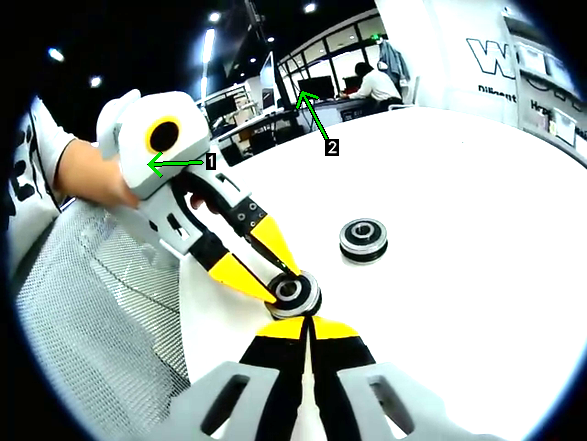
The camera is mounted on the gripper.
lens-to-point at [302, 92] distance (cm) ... 210.2
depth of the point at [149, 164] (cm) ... 8.1
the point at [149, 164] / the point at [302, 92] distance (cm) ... 264.4
